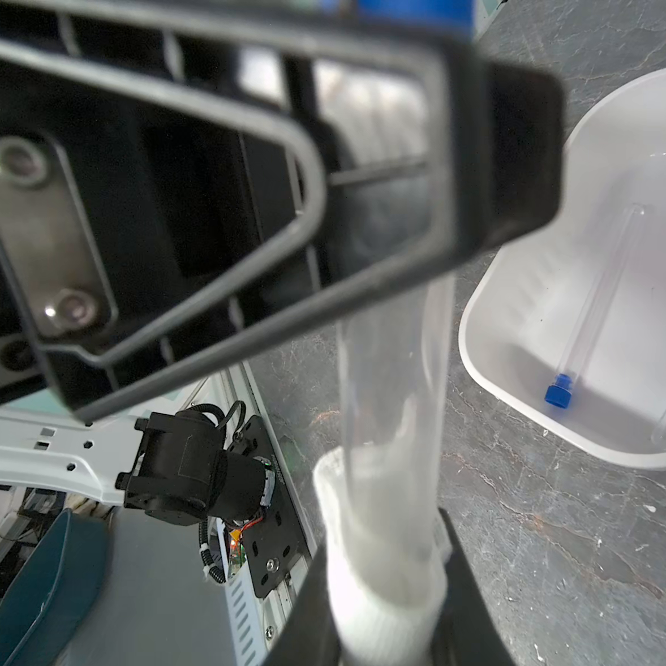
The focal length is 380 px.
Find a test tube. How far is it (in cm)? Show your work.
Position in the image: (625, 234)
Endpoints: (556, 405), (637, 204)
Span in pixels = sqrt((637 - 556)^2 + (405 - 204)^2) = 217 px
Physical span ≈ 16.8 cm
Depth = focal length * physical span / span in pixels = 380 * 16.8 / 217 = 29.4 cm
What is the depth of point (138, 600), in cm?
51.8
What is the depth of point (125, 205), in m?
0.063
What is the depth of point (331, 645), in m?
0.061
